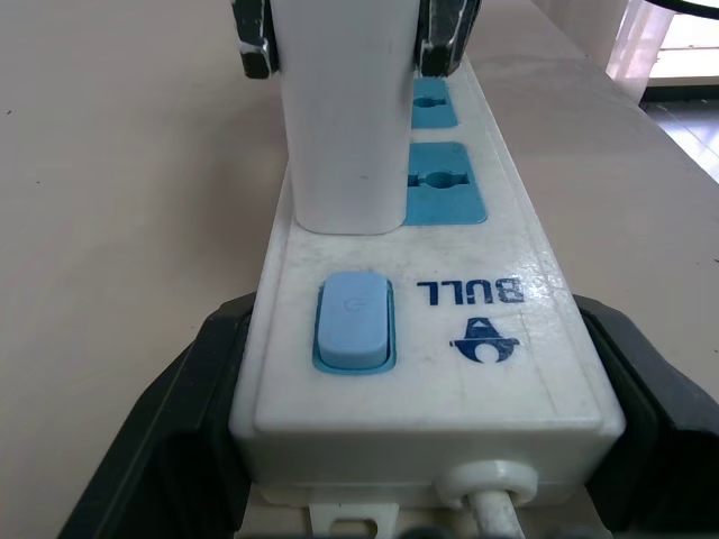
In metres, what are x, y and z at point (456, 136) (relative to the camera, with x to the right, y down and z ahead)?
(0.027, -0.037, 0.122)

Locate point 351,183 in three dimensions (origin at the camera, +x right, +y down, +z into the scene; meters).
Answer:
(-0.002, -0.017, 0.085)

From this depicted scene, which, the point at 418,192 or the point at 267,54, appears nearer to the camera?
the point at 267,54

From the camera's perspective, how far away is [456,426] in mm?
62

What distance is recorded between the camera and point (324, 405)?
0.209ft

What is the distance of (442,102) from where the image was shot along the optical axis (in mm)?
138

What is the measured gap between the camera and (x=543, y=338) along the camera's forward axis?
2.82 inches

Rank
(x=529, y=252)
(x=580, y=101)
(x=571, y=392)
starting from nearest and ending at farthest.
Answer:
1. (x=571, y=392)
2. (x=529, y=252)
3. (x=580, y=101)

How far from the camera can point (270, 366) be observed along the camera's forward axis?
2.70 inches

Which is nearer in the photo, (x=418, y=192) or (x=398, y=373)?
(x=398, y=373)

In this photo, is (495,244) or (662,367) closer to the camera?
(662,367)

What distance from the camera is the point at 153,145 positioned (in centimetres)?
18.6

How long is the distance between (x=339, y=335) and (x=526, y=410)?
0.097ft

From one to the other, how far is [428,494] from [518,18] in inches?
12.37

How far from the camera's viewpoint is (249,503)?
0.080 metres

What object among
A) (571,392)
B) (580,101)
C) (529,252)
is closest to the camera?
(571,392)

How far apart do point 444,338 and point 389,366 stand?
0.42 inches

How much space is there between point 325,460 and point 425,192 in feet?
0.202

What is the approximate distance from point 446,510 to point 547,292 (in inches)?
1.70

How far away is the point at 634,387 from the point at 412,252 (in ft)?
0.142

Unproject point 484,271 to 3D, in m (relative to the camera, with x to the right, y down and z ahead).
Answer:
(0.024, 0.000, 0.083)

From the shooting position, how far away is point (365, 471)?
6.9 centimetres

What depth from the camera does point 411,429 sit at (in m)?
0.062
